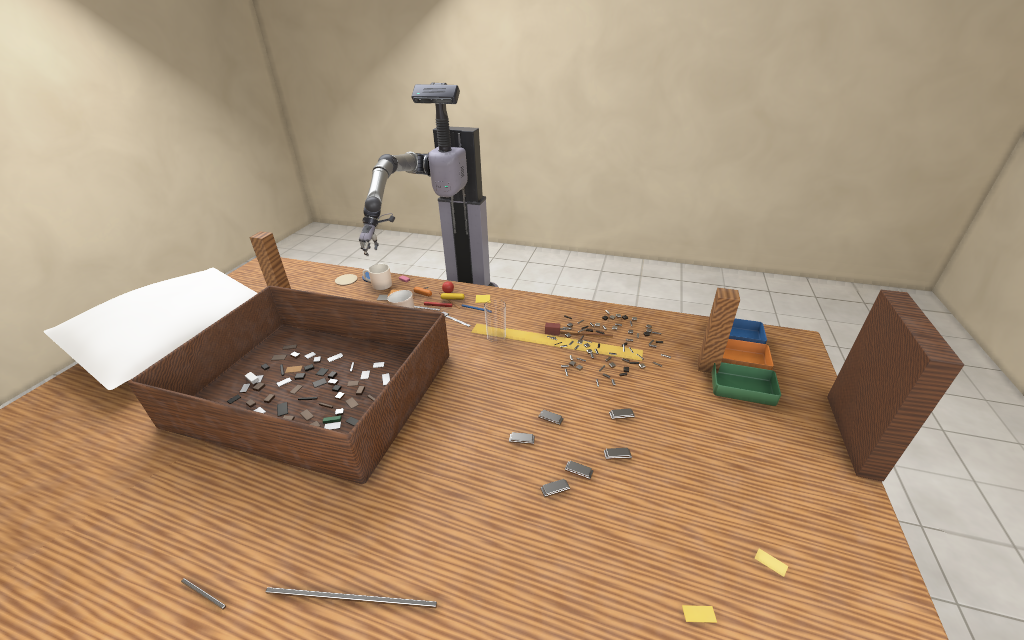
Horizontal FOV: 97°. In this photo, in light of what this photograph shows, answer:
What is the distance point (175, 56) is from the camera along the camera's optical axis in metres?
3.064

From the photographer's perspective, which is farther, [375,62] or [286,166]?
[286,166]

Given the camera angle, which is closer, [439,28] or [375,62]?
[439,28]

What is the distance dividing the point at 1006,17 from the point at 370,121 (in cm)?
404.7

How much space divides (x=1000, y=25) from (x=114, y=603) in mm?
4335

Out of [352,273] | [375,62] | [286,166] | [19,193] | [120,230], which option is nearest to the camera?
[352,273]

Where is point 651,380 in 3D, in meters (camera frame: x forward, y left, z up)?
(1.473, -0.449, -0.195)

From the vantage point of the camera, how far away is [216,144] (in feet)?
11.296

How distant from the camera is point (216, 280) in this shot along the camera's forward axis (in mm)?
1803

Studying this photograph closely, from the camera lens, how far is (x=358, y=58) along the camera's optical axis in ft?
11.660

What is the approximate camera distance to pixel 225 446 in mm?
1270

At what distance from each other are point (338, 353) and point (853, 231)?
136.79 inches

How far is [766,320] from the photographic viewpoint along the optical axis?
9.837 ft

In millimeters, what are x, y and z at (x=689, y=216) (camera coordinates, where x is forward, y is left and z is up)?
(3472, -1346, 785)

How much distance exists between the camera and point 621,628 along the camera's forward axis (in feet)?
2.908

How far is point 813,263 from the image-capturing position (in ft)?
11.136

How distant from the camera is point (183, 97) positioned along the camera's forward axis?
315.6 centimetres

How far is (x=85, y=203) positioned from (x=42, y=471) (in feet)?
7.325

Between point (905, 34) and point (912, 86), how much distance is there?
0.295m

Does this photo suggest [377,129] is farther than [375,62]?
Yes

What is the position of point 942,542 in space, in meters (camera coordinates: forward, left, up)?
(1.750, -1.646, -0.851)

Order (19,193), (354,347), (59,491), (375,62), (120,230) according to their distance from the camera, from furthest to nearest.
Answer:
(375,62) > (120,230) > (19,193) > (354,347) > (59,491)

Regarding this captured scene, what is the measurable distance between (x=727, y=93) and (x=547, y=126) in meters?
1.220
